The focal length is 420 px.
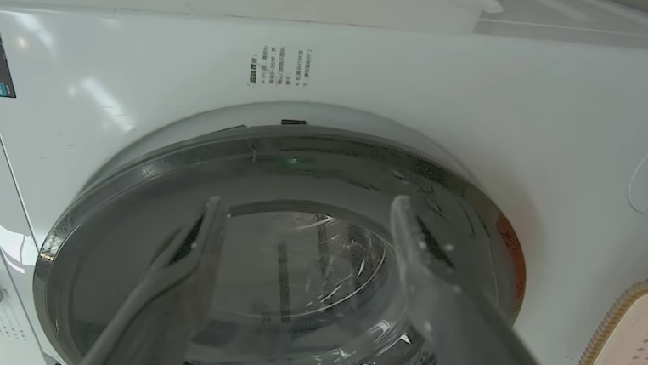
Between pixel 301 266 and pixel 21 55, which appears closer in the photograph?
pixel 21 55

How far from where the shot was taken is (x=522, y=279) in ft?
1.425

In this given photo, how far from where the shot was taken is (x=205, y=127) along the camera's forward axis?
0.338 m

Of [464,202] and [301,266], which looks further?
[301,266]

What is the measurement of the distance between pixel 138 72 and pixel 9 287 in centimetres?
28.7

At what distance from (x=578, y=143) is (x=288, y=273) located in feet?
1.137

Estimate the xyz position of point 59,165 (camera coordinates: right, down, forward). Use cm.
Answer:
(-22.7, -1.5, 34.2)

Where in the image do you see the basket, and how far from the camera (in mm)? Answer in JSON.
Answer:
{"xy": [636, 361], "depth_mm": 462}

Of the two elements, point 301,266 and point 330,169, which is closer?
point 330,169

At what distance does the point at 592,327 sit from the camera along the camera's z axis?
58.1 cm

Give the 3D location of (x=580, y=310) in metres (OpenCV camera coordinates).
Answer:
(0.335, 0.167, 0.554)

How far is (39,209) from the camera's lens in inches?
14.27

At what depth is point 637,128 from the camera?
415mm

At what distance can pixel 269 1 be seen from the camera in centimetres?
35.6

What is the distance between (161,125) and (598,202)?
0.450 meters

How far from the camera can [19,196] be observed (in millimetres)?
356

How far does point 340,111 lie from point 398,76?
0.054 metres

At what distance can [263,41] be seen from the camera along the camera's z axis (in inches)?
12.36
